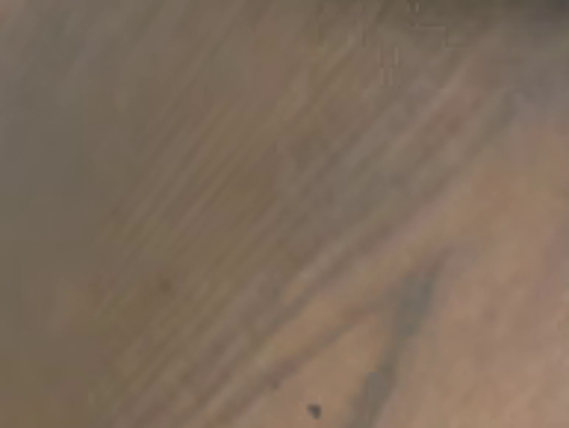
Am I right that the surface at (x=284, y=10) is closer to the camera than the surface at (x=122, y=219), or not? yes
Say how far the surface at (x=39, y=370) is from the surface at (x=408, y=75). Answer in centimeters. Number only. 18.7
farther from camera: the surface at (x=352, y=172) or the surface at (x=39, y=370)? surface at (x=39, y=370)
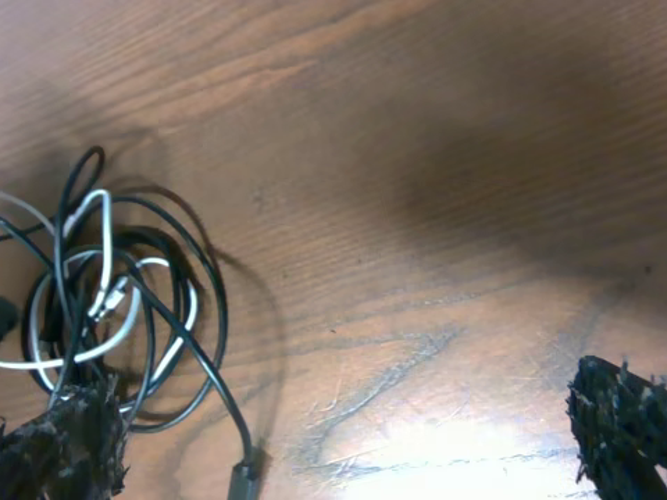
Am I right that the surface at (x=84, y=175) is closer to the camera than the surface at (x=280, y=296), or not? no
Say how far the surface at (x=4, y=122) is from the surface at (x=280, y=296). Answer in centimeters. Number only. 30.7
farther from camera: the surface at (x=417, y=422) or the surface at (x=4, y=122)? surface at (x=4, y=122)
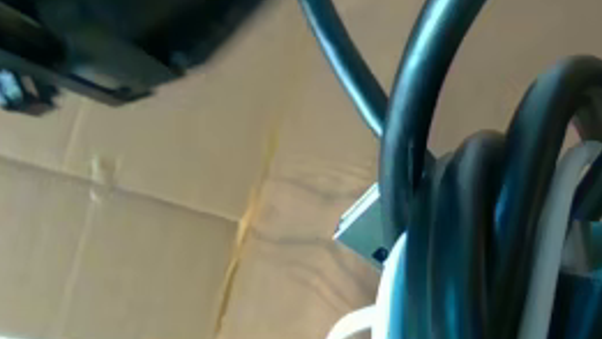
Am I right that the surface at (x=139, y=125) is closer to the camera than the surface at (x=109, y=51), or not? no
Say how far the surface at (x=515, y=314) is from the surface at (x=185, y=33). Answer in centimeters. Number only. 12.9
farther from camera: the surface at (x=185, y=33) or the surface at (x=63, y=160)? surface at (x=63, y=160)
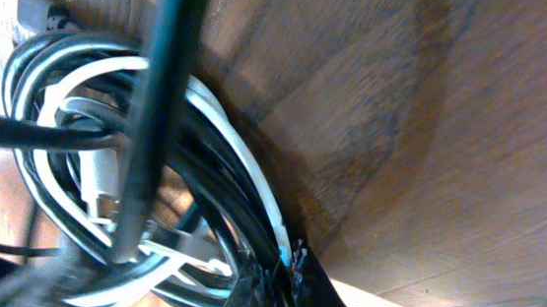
Am I right that the surface at (x=308, y=17) is closer to the camera than the surface at (x=193, y=274), or not? yes
Say how far the surface at (x=255, y=41) is from the surface at (x=308, y=17). Answer in centimeters. Number only. 1.4
farther from camera: the surface at (x=312, y=43) or the surface at (x=344, y=283)? surface at (x=344, y=283)
